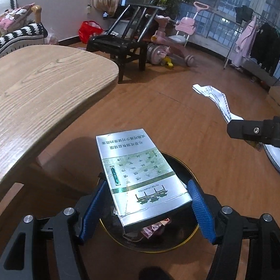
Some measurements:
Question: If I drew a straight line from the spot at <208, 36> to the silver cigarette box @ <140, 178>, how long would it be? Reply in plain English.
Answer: The straight-line distance between the spot at <208, 36> and the silver cigarette box @ <140, 178> is 339.3 cm.

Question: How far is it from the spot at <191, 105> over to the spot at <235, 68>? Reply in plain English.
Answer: The Euclidean distance from the spot at <191, 105> to the spot at <235, 68> measures 217.3 cm.

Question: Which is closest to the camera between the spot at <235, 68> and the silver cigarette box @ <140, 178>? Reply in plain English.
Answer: Comparing how far the spot at <235, 68> and the silver cigarette box @ <140, 178> are from the camera, the nearer is the silver cigarette box @ <140, 178>.

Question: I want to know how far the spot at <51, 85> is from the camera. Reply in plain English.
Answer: The estimated depth of the spot at <51, 85> from the camera is 18.4 cm.

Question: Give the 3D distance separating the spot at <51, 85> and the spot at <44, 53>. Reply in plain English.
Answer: The vector from the spot at <51, 85> to the spot at <44, 53> has a length of 20.8 cm.

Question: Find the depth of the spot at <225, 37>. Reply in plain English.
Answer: As far as I can tell, the spot at <225, 37> is 214.2 cm from the camera.

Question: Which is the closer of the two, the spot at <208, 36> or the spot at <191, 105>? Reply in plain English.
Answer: Between the spot at <208, 36> and the spot at <191, 105>, the one closer to the camera is the spot at <191, 105>.

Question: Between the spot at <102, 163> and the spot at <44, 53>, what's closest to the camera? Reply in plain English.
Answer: Looking at the spot at <102, 163> and the spot at <44, 53>, what sits nearer the lens is the spot at <102, 163>.

